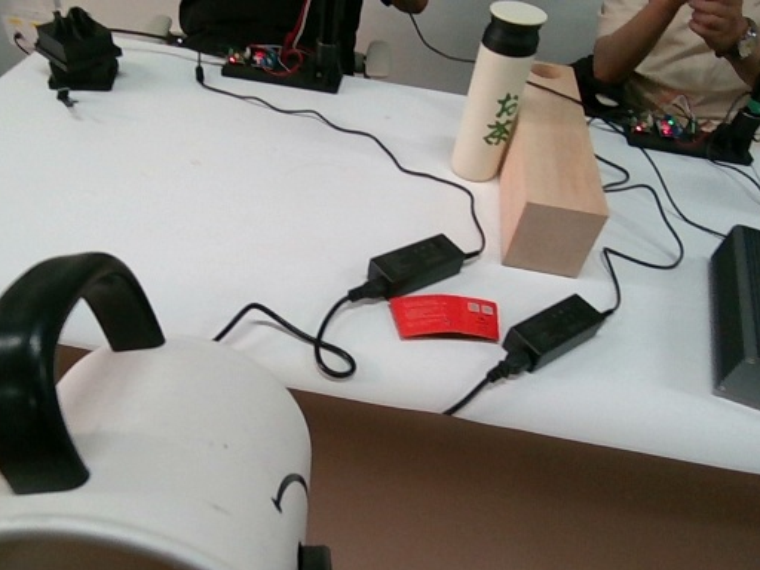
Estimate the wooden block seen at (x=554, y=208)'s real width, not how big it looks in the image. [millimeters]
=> 125 millimetres
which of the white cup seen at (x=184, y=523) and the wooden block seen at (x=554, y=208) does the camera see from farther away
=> The wooden block
